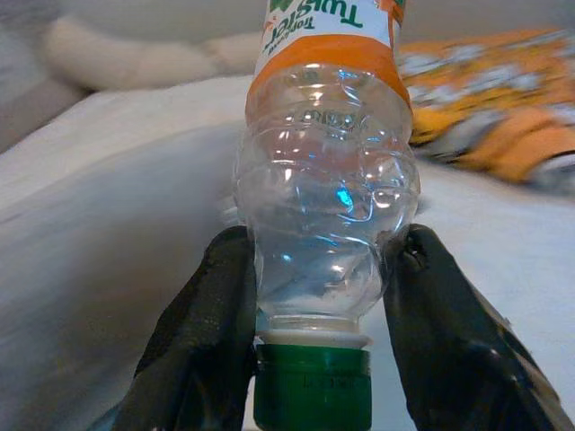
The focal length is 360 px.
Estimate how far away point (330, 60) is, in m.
0.100
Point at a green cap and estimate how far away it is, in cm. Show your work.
Position in the image: (312, 387)
Edge pixels: (254, 387), (371, 387)
Apparent span = 371 - 254 = 117 px
Real span ≈ 2.6 cm
Depth = focal length × real span / apparent span = 360 × 2.6 / 117 = 8.0 cm
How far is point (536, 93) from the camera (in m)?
0.689
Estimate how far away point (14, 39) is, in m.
0.885
